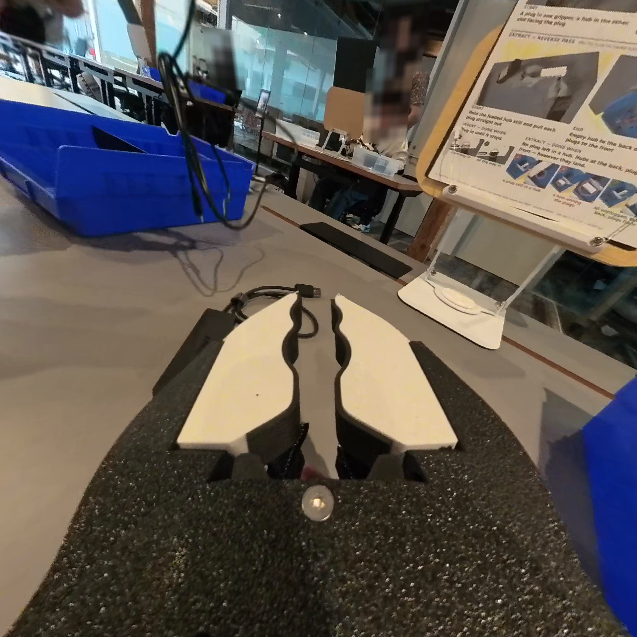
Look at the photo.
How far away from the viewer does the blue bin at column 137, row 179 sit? 34 cm
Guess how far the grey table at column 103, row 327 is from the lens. 23 cm
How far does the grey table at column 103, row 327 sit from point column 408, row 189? 193 cm
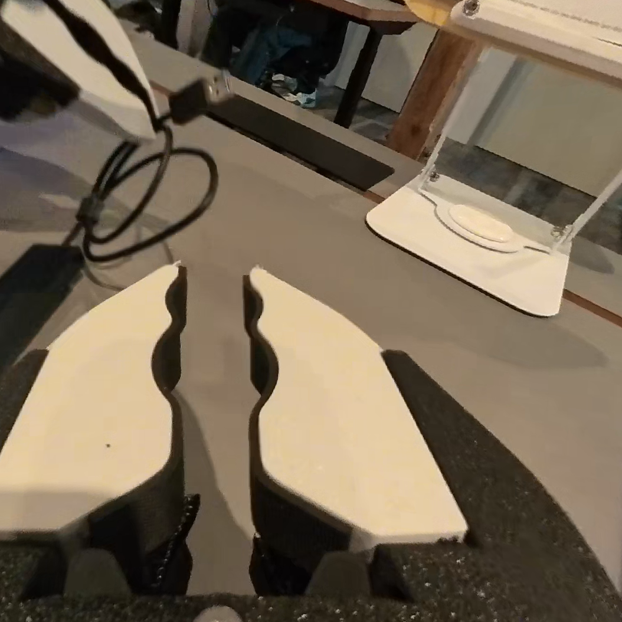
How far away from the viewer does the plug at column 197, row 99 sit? 23 cm
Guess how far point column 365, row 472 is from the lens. 7 cm
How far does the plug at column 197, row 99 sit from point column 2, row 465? 21 cm
